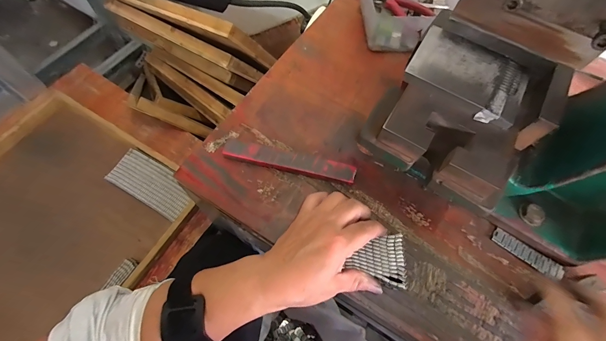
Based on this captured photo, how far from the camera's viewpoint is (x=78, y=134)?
1.964 ft

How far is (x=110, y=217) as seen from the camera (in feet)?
1.907

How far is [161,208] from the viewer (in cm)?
52.1

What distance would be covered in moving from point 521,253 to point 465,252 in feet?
0.195

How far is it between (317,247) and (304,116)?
0.185 metres

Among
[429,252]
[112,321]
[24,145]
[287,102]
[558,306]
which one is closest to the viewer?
[558,306]

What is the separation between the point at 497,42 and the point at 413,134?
130 mm

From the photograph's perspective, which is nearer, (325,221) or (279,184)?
(325,221)

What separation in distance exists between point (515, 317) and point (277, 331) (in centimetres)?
62.6

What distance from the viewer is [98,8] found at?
1169 mm

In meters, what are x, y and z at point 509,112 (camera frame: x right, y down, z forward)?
(0.174, -0.049, 0.246)

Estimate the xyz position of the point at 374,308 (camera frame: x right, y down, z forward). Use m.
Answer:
(0.070, 0.135, 0.285)

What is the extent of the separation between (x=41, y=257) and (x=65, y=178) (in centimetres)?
15.3

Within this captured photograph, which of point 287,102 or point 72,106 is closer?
point 287,102

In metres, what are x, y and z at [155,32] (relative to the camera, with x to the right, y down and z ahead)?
(-0.316, -0.296, 0.623)

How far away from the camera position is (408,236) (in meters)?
0.313

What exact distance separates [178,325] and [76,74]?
684mm

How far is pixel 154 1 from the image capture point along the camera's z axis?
1.923 feet

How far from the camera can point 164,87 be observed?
0.830 meters

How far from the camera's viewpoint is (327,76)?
1.307ft

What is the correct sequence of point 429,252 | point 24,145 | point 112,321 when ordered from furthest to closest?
point 24,145, point 429,252, point 112,321

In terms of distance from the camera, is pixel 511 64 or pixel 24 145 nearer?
pixel 511 64

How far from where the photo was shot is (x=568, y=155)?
263mm
